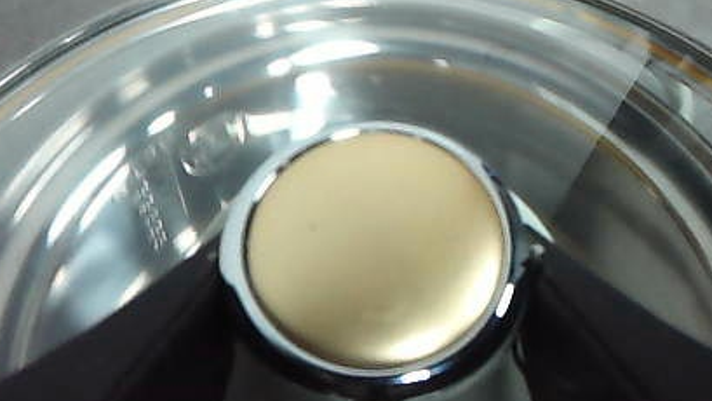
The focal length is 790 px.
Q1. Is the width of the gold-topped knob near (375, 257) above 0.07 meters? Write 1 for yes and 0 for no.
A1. 0

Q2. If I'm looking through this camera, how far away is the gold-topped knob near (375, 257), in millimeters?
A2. 103

